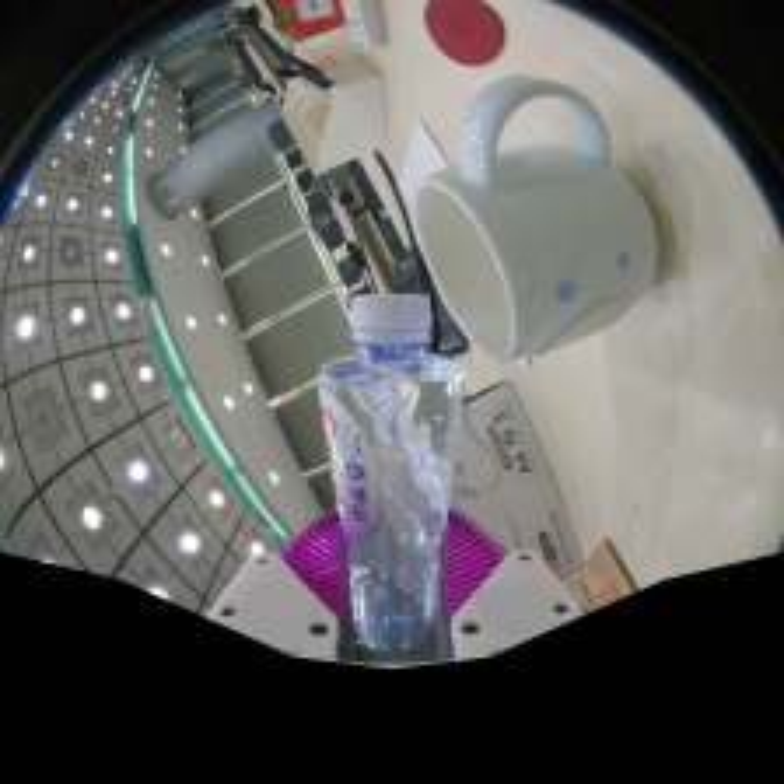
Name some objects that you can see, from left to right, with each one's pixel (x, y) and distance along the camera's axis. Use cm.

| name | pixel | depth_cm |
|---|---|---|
| gray cardboard box | [505, 481] | 37.0 |
| white mug | [533, 253] | 7.8 |
| brown cardboard box | [603, 579] | 26.3 |

